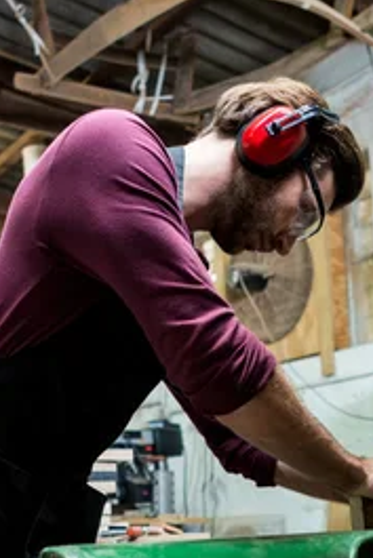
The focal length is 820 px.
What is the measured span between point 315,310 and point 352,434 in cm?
75

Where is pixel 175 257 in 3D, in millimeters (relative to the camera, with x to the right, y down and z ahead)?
(-12, -21, 915)

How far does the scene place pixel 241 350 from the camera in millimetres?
909

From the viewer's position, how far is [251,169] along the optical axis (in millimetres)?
1242

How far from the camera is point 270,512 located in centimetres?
464

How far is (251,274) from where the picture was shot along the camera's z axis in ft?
16.0

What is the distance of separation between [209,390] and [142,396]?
221 mm

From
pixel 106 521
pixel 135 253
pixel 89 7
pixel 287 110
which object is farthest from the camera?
pixel 89 7

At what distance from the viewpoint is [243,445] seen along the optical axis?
1.32 m

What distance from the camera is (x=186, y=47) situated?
15.1 ft

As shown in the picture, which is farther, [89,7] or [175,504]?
[175,504]

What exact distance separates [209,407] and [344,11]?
11.0ft

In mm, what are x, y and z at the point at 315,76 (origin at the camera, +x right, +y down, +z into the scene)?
(744, -1155, 4988)

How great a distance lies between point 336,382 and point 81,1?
92.7 inches

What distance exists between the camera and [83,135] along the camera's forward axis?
1.01 meters

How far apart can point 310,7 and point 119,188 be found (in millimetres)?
2708

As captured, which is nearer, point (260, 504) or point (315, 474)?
point (315, 474)

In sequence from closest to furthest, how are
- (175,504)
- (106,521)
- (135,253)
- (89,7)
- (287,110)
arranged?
(135,253) → (287,110) → (106,521) → (89,7) → (175,504)

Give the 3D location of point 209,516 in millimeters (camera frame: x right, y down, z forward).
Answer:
(150, 1521, 5098)

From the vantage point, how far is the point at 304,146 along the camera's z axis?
126 centimetres

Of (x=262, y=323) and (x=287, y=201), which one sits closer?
(x=287, y=201)

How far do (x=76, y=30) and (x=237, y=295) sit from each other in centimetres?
173

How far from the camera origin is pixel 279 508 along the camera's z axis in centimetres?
462
